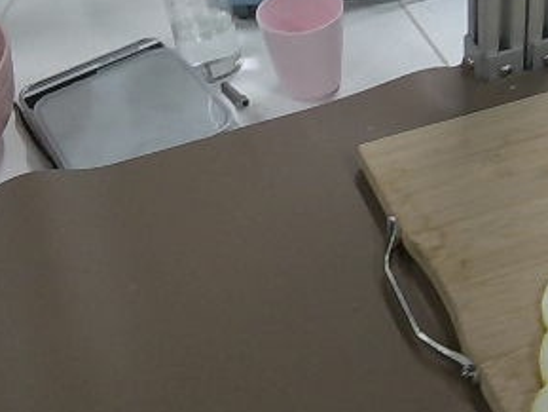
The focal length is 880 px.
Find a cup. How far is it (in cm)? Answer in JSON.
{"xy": [298, 18], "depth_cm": 77.1}
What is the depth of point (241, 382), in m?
0.457
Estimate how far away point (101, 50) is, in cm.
89.7
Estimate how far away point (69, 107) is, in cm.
76.5
